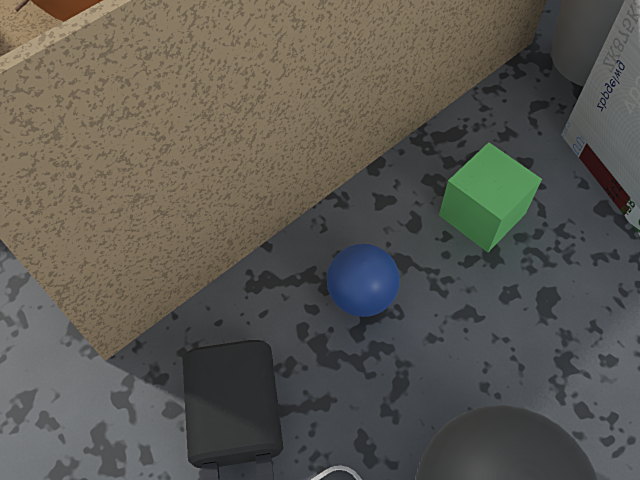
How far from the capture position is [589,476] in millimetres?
233

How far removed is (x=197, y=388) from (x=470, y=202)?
0.492ft

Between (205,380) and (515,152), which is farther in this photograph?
(515,152)

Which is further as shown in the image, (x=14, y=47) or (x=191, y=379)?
(x=14, y=47)

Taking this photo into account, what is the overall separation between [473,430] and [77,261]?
0.507ft

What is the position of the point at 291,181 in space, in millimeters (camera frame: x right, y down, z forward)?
(-13, -27, 320)

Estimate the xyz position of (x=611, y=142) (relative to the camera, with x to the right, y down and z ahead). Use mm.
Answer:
(143, -48, 336)

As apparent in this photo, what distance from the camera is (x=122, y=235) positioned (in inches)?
10.15

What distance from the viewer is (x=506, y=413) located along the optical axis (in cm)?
24.6

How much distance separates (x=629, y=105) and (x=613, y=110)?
0.039 feet

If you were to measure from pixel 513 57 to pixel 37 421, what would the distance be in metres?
0.320

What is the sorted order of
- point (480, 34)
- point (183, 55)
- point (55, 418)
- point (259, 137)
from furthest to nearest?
point (480, 34) → point (55, 418) → point (259, 137) → point (183, 55)

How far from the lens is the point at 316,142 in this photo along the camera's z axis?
31.1cm

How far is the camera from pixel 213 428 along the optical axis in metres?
0.276

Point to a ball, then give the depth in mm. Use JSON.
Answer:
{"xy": [363, 280], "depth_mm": 298}

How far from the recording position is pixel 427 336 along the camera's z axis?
31.8cm

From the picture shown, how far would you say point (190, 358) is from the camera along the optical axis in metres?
0.292

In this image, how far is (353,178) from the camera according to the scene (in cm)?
36.2
